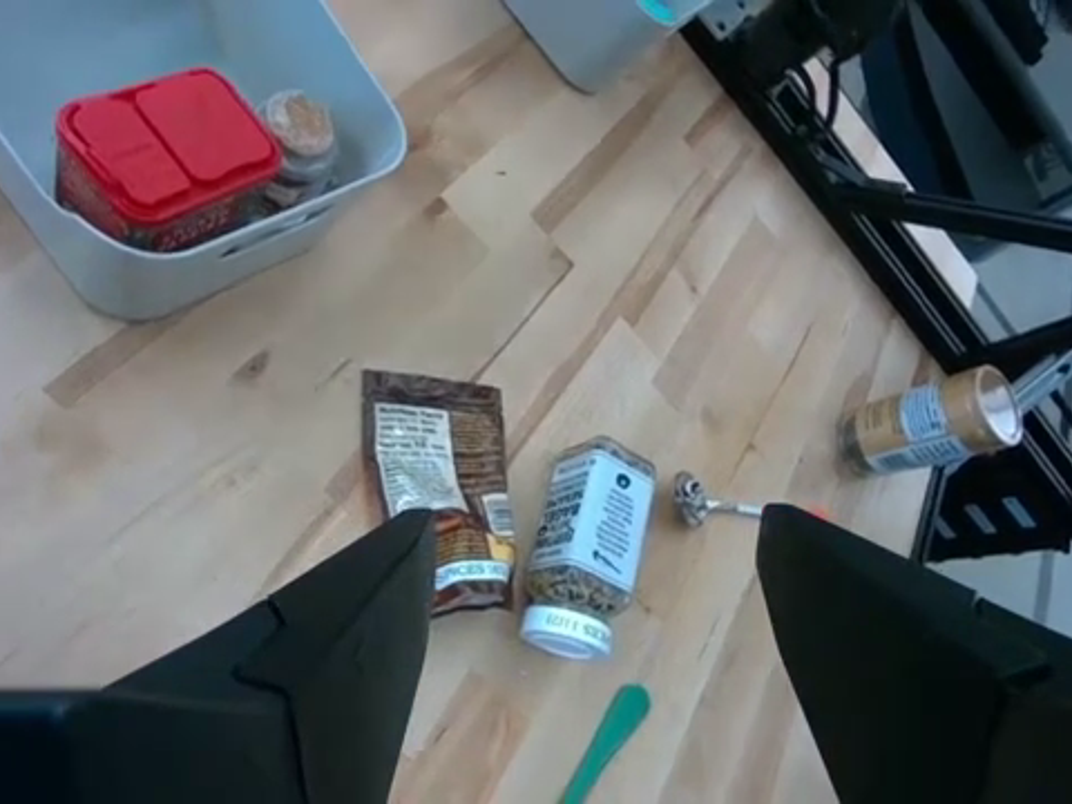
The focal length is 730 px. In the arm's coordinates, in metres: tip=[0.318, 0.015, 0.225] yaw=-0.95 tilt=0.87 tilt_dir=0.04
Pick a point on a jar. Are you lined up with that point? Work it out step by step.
Jar: at (581, 572)
Going straight down, the gripper lands at: (246, 618)
Error right in the picture: about 0.143 m
Error up in the picture: about 0.024 m
Picture right, in the arm's axes = (cos(yaw), sin(yaw)) = (cos(-0.95), sin(-0.95)) = (0.582, -0.813)
Picture up, in the arm's axes = (-sin(yaw), cos(yaw)) = (0.813, 0.582)
Move = error right * picture right + error up * picture up = 0.143 * (0.582, -0.813) + 0.024 * (0.813, 0.582) = (0.103, -0.102) m
New position = tip + move = (0.318, 0.015) + (0.103, -0.102) = (0.421, -0.087) m
Distance to move = sqrt(0.103^2 + (-0.102)^2) = 0.145 m
Lined up (within 0.02 m)? 0.145 >= 0.02, so no
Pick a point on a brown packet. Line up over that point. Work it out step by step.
Brown packet: at (432, 420)
Going straight down, the gripper lands at: (246, 618)
Error right in the picture: about 0.078 m
Error up in the picture: about 0.100 m
Picture right, in the arm's axes = (cos(yaw), sin(yaw)) = (cos(-0.95), sin(-0.95)) = (0.582, -0.813)
Picture up, in the arm's axes = (-sin(yaw), cos(yaw)) = (0.813, 0.582)
Move = error right * picture right + error up * picture up = 0.078 * (0.582, -0.813) + 0.100 * (0.813, 0.582) = (0.127, -0.005) m
New position = tip + move = (0.318, 0.015) + (0.127, -0.005) = (0.445, 0.010) m
Distance to move = sqrt(0.127^2 + (-0.005)^2) = 0.127 m
Already lined up (within 0.02 m)? 0.127 >= 0.02, so no
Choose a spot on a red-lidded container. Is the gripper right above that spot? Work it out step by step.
Red-lidded container: at (168, 155)
Going straight down, the gripper lands at: (246, 618)
Error right in the picture: about -0.064 m
Error up in the picture: about 0.148 m
Picture right, in the arm's axes = (cos(yaw), sin(yaw)) = (cos(-0.95), sin(-0.95)) = (0.582, -0.813)
Picture up, in the arm's axes = (-sin(yaw), cos(yaw)) = (0.813, 0.582)
Move = error right * picture right + error up * picture up = -0.064 * (0.582, -0.813) + 0.148 * (0.813, 0.582) = (0.083, 0.138) m
New position = tip + move = (0.318, 0.015) + (0.083, 0.138) = (0.401, 0.153) m
Distance to move = sqrt(0.083^2 + 0.138^2) = 0.161 m
Lined up (within 0.02 m)? 0.161 >= 0.02, so no
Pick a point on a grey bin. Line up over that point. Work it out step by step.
Grey bin: at (5, 56)
Going straight down, the gripper lands at: (246, 618)
Error right in the picture: about -0.130 m
Error up in the picture: about 0.228 m
Picture right, in the arm's axes = (cos(yaw), sin(yaw)) = (cos(-0.95), sin(-0.95)) = (0.582, -0.813)
Picture up, in the arm's axes = (-sin(yaw), cos(yaw)) = (0.813, 0.582)
Move = error right * picture right + error up * picture up = -0.130 * (0.582, -0.813) + 0.228 * (0.813, 0.582) = (0.110, 0.238) m
New position = tip + move = (0.318, 0.015) + (0.110, 0.238) = (0.428, 0.253) m
Distance to move = sqrt(0.110^2 + 0.238^2) = 0.262 m
Already lined up (within 0.02 m)? 0.262 >= 0.02, so no
